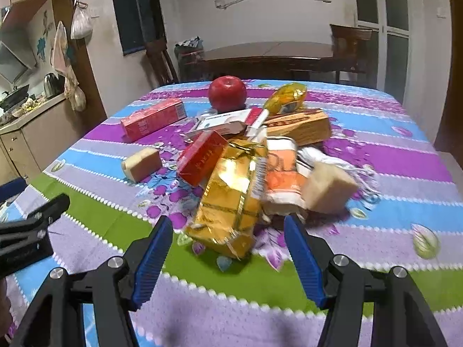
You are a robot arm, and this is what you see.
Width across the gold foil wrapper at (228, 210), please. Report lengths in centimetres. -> 5 centimetres
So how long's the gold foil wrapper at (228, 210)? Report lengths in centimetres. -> 10 centimetres
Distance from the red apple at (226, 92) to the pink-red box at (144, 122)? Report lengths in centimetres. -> 17 centimetres
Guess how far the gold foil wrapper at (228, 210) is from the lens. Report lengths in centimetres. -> 17 centimetres
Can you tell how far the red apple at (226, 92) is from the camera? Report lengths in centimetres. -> 39 centimetres
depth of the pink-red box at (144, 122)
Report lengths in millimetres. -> 386 millimetres
